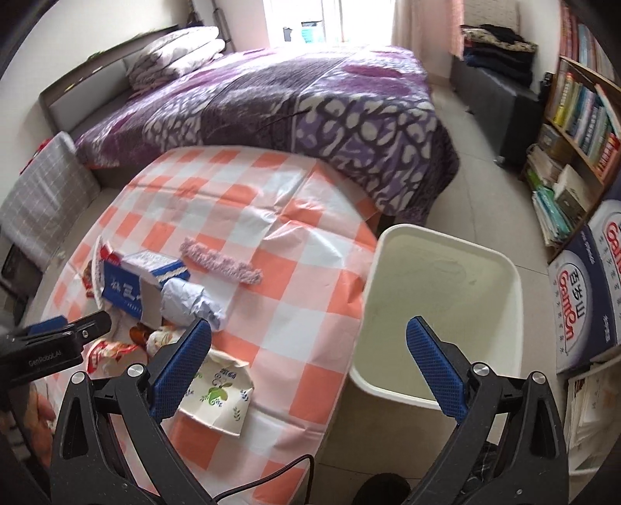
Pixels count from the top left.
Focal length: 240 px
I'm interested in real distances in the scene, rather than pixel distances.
The distance separating pixel [339, 267] and pixel [381, 415] is roughly 338 millimeters.
When the crushed paper cup at [217, 392] and the cream bin at [439, 315] are compared by distance to the camera, the closer is the crushed paper cup.
The scene depth at pixel [283, 223] is 336 millimeters.
The estimated depth of the purple bed at [291, 101] from the camera is 422 millimeters.
Taking depth into account, the cream bin at [439, 315] and the purple bed at [291, 101] are 527 millimeters apart.
